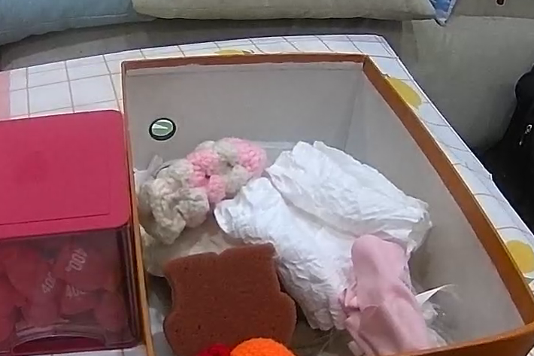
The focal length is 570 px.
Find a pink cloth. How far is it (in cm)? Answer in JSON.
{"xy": [386, 322], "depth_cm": 28.5}
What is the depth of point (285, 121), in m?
0.490
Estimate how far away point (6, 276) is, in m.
0.325
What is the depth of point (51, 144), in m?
0.350
